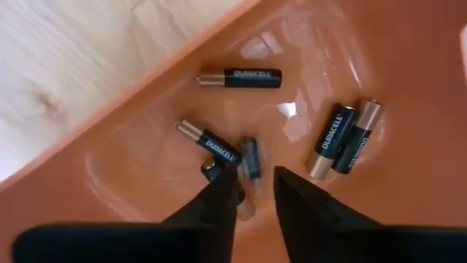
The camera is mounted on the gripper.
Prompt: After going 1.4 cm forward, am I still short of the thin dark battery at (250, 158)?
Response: yes

